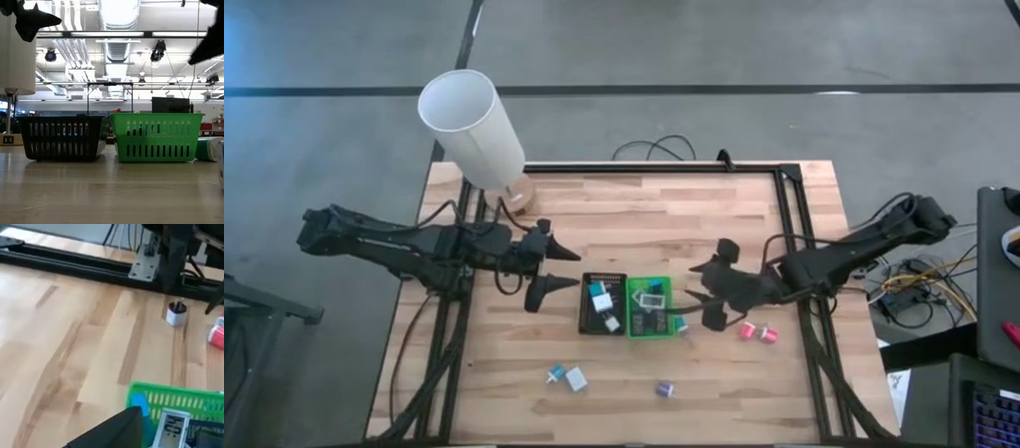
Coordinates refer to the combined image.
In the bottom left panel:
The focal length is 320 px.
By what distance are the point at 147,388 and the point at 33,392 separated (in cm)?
15.3

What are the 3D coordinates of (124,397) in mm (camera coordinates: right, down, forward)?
(18, 84, 435)

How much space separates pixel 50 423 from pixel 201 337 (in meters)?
0.294

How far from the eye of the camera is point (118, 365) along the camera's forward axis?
0.488m

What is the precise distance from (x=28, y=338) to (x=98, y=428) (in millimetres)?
457

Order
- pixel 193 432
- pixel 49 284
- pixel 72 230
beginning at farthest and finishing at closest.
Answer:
pixel 72 230, pixel 49 284, pixel 193 432

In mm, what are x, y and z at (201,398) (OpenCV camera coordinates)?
(109, 76, 373)

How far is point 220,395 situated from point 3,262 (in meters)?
0.535

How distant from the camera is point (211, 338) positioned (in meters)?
0.532

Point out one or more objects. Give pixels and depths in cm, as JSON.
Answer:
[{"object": "small white-and-black cylinder", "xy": [177, 314], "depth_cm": 56.2}]

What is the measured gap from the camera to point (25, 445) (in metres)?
0.376

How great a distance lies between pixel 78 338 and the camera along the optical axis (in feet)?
1.753

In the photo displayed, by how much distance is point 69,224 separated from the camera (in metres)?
3.289

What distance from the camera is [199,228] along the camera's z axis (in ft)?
1.120

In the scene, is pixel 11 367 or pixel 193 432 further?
pixel 11 367

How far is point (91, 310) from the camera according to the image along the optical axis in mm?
601

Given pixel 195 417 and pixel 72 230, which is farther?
pixel 72 230

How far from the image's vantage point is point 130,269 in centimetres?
70.7
